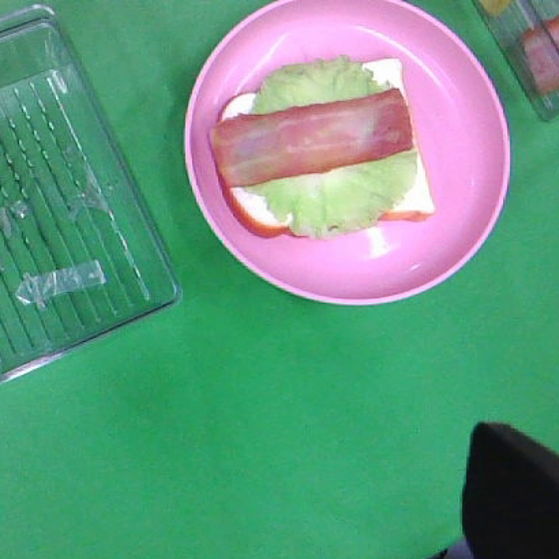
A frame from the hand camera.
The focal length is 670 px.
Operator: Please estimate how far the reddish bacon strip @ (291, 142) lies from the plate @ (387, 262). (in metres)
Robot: About 0.102 metres
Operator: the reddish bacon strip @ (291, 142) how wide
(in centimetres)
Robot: About 4.2 centimetres
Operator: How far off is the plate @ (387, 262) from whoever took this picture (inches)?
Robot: About 17.6 inches
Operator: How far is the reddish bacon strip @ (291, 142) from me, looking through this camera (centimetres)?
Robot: About 42.2 centimetres
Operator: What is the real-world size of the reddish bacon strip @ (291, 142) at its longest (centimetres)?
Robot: About 12.7 centimetres
